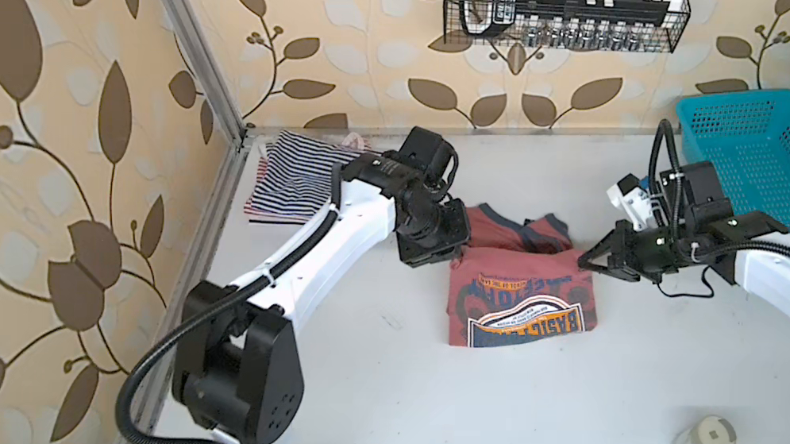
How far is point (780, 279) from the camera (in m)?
0.575
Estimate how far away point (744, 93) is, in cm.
119.1
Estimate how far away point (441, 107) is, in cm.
121.8
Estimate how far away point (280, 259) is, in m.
0.518
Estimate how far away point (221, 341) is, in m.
0.520
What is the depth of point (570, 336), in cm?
90.8
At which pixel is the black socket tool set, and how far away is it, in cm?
(571, 10), 84.5 cm
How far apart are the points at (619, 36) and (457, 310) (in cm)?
48.4
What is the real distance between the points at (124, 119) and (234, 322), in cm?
57.7
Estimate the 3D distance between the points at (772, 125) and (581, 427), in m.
0.725
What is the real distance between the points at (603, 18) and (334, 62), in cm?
53.8
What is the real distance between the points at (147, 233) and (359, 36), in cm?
49.6
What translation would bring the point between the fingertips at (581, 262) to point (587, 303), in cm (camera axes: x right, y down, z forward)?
1.3, 6.5, 2.6
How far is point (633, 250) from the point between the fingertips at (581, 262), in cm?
10.6
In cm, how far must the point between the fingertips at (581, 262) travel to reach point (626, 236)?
10.7
